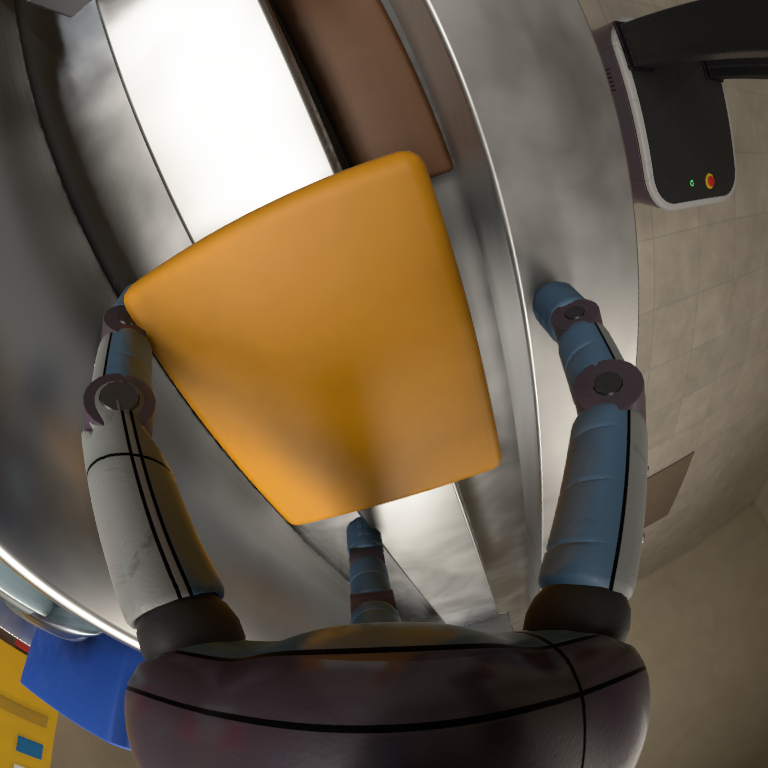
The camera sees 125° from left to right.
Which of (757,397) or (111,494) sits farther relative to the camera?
(757,397)

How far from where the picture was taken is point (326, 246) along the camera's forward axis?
7.7 centimetres

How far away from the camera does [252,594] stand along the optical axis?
16.5 cm

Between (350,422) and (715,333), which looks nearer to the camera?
(350,422)

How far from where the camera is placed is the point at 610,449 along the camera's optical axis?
5.7cm

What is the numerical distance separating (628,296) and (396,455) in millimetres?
117

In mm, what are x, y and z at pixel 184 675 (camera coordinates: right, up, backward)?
(-24, -36, -28)

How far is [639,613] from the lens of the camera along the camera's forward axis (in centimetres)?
260.1

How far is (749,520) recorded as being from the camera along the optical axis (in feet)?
8.335

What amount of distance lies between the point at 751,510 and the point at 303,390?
18.780 feet

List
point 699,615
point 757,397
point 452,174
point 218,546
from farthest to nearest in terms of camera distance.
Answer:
point 699,615
point 757,397
point 218,546
point 452,174

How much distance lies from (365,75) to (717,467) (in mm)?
3306

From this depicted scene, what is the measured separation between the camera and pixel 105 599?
0.081 metres

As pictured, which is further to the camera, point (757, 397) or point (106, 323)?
point (757, 397)

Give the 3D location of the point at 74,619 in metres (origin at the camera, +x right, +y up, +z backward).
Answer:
(-0.389, -0.296, -0.248)

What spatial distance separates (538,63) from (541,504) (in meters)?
0.220

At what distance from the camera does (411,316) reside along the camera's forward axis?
0.088m

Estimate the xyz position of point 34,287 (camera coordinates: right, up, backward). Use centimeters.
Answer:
(-13.8, 3.8, -8.7)

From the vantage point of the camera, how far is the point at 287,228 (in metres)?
0.074

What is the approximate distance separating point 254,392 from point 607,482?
9.0 centimetres

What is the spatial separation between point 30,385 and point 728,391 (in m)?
2.588

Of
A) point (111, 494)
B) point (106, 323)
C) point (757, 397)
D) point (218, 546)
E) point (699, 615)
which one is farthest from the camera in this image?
point (699, 615)

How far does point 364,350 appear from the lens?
9.3 cm
